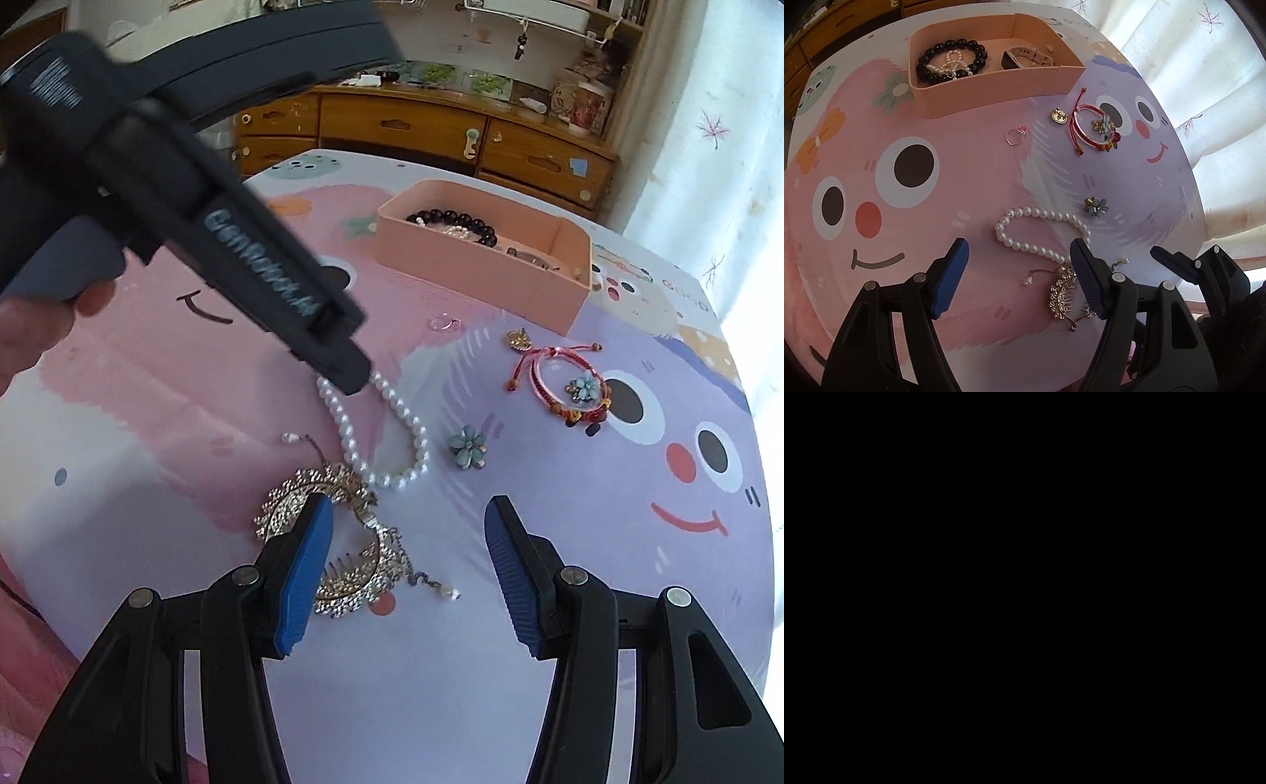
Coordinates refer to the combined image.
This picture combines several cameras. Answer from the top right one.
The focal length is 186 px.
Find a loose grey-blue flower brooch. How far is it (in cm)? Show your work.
Pixel: (1096, 206)
Endpoints: (1096, 217), (1097, 197)
Span in the image = sqrt((1097 - 1096)**2 + (217 - 197)**2) = 20 px
Physical span ~ 1.9 cm
Distance from the camera = focal length * physical span / span in the image = 186 * 1.9 / 20 = 17.7 cm
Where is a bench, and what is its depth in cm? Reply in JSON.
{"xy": [977, 169], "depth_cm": 16.2}
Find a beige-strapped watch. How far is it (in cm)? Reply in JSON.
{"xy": [1025, 57], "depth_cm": 20.6}
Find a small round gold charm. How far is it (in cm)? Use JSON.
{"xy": [1059, 115], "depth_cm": 19.1}
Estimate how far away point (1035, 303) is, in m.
0.15
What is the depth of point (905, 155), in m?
0.15
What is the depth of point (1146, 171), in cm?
21.3
